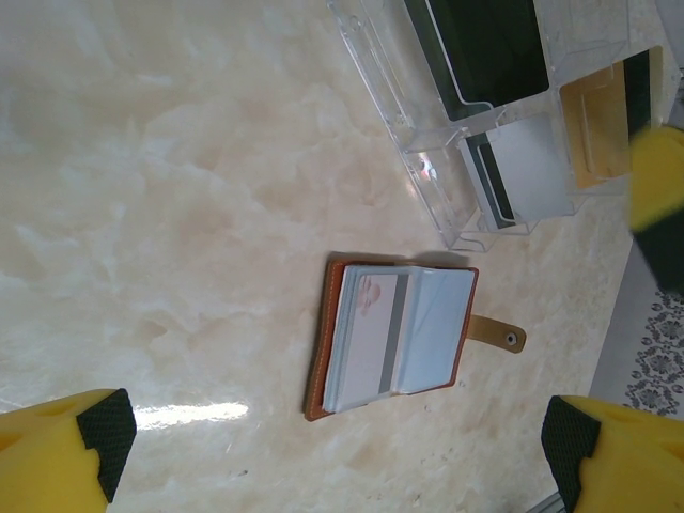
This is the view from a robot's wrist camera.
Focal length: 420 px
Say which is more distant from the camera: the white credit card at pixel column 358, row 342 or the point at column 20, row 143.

white credit card at pixel column 358, row 342

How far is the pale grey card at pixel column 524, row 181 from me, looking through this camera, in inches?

11.2

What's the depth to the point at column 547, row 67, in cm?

22.5

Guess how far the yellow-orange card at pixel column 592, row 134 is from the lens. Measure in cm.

27.1

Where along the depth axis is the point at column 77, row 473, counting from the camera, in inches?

3.0

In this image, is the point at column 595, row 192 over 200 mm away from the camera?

Yes

